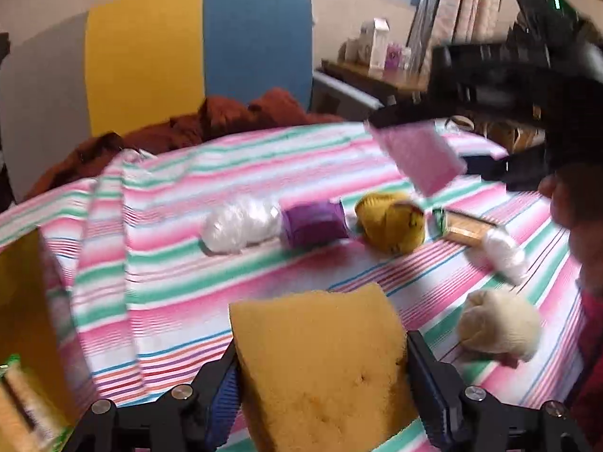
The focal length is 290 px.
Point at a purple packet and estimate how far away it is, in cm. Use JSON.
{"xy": [316, 223], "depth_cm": 26.2}
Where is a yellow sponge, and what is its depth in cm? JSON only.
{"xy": [322, 360], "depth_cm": 9.7}
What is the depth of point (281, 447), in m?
0.076
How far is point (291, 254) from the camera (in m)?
0.267
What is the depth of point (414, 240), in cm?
26.7
